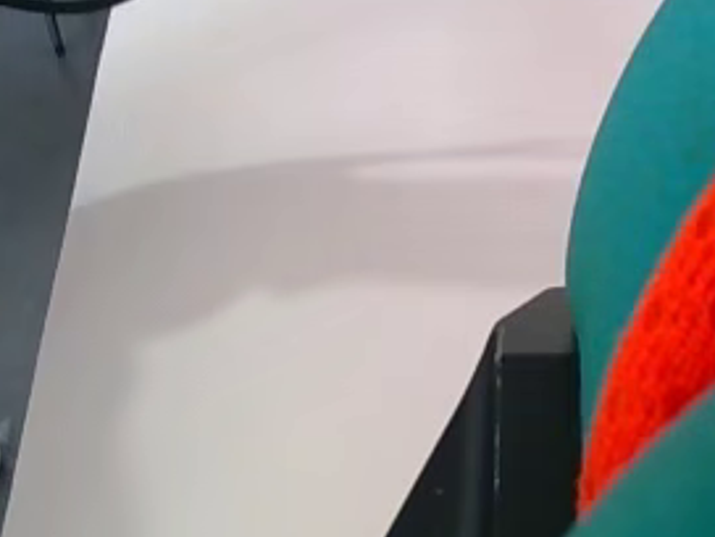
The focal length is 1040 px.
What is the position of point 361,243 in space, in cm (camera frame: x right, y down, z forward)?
(0.2, -0.9, 37.8)

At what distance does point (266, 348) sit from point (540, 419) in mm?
274

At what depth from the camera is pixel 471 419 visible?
0.257 feet

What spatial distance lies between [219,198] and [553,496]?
34.7cm

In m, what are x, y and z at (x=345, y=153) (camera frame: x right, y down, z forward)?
(-0.004, -0.046, 0.420)

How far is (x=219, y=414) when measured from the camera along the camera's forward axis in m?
0.329

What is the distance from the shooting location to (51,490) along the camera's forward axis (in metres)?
0.317

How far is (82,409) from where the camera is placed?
0.339 meters

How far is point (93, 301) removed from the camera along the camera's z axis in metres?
0.375

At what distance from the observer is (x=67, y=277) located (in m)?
0.384

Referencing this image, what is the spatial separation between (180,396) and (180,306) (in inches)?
1.60

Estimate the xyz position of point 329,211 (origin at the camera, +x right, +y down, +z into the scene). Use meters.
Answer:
(-0.009, -0.021, 0.395)

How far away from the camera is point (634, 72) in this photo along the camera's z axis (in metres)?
0.083

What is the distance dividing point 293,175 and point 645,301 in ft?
1.147

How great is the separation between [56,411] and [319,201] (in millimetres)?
120

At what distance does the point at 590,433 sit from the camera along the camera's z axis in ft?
0.235

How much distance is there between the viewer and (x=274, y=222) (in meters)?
0.395
